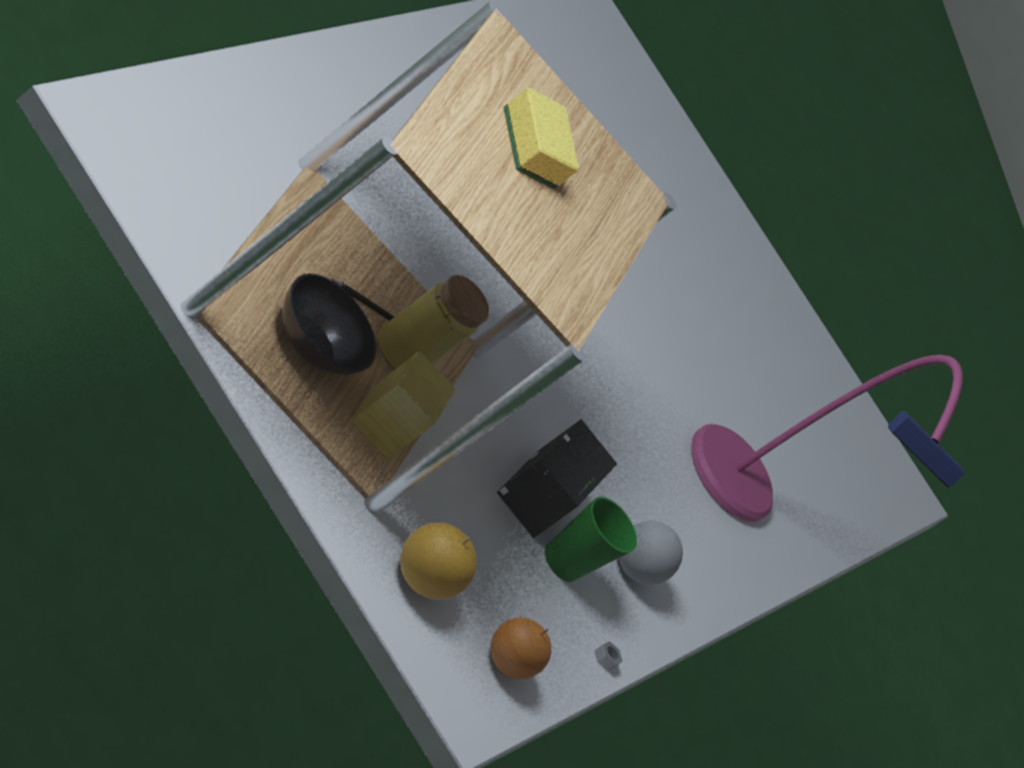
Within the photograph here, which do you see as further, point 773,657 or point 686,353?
point 773,657

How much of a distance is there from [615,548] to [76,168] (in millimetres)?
692

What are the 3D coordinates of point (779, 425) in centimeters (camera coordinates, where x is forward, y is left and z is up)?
(462.6, -32.0, -5.0)

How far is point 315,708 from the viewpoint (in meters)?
5.113

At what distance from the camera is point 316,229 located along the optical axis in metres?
4.114

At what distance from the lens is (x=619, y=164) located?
4.035 m

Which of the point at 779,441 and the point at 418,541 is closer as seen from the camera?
the point at 418,541

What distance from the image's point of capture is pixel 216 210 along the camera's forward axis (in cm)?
401.0

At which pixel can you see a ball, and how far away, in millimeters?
(653, 554), 4156 millimeters

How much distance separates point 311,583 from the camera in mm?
5257

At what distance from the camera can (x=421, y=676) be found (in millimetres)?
3825

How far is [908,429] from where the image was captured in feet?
13.310

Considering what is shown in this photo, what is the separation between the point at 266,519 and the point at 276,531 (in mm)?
21

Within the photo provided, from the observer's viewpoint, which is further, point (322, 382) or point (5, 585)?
point (5, 585)

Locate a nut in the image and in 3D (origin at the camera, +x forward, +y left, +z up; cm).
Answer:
(608, 655), at (406.1, -10.2, -28.6)

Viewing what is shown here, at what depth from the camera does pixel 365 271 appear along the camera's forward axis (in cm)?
413.9

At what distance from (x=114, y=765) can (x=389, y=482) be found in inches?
39.66

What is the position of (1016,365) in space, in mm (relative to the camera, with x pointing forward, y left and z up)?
(7218, -943, 35)

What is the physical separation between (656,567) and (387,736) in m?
1.118
